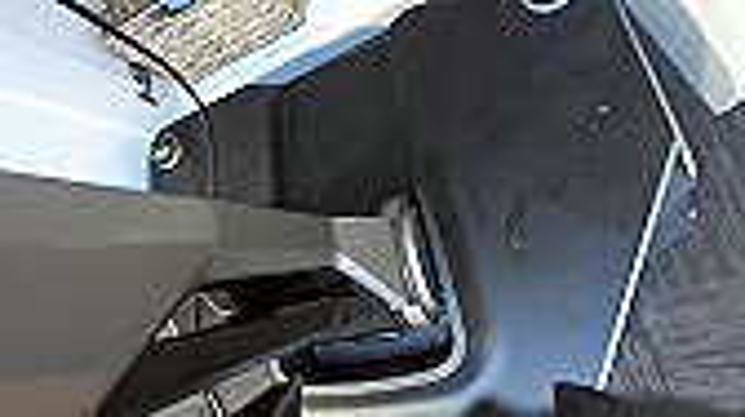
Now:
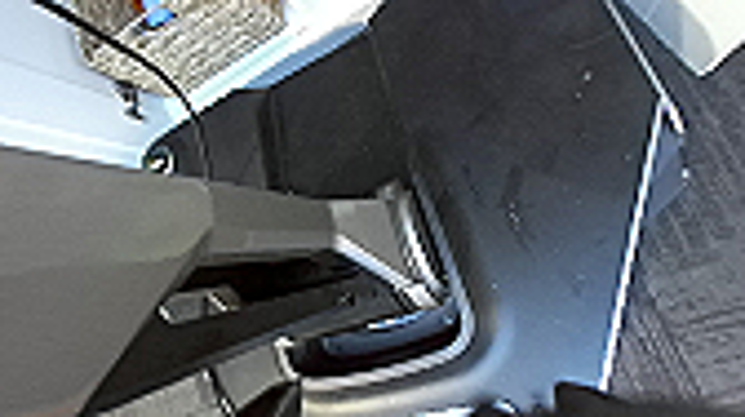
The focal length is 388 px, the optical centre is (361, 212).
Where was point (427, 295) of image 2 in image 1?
[423, 316]
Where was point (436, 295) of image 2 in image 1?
[432, 315]
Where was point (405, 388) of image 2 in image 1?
[392, 402]
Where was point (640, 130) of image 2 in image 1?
[652, 169]
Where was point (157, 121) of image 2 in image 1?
[168, 106]
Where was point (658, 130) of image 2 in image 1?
[670, 173]
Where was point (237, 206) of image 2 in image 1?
[241, 225]
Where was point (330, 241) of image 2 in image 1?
[330, 259]
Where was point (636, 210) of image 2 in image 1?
[640, 249]
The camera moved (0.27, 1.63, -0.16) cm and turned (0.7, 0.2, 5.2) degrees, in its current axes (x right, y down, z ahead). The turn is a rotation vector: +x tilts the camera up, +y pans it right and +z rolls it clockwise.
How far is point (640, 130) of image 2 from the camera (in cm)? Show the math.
Match in image 1: (652, 169)
Lens distortion: small
With the camera's turn undone = (652, 169) rotated by (-0.7, -0.2, -5.2) degrees = (645, 148)
Disparity in y = 148 − 130 = 18 px
Pixels from centre = 148 − 212 = -64 px
Depth = (focal length × move down − pixels from centre × move ahead) / disparity = (388 × 1.63 − (-64) × (-0.16)) / 18 = (632.44 − 10.24) / 18 = 622.2 / 18 = 34.6 cm
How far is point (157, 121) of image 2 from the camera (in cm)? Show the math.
Match in image 1: (168, 106)
Lens distortion: small
With the camera's turn undone = (168, 106) rotated by (-0.7, -0.2, -5.2) degrees = (158, 129)
Disparity in y = 129 − 121 = 8 px, too small to triangulate
Estimated depth ≈ 79.9 cm
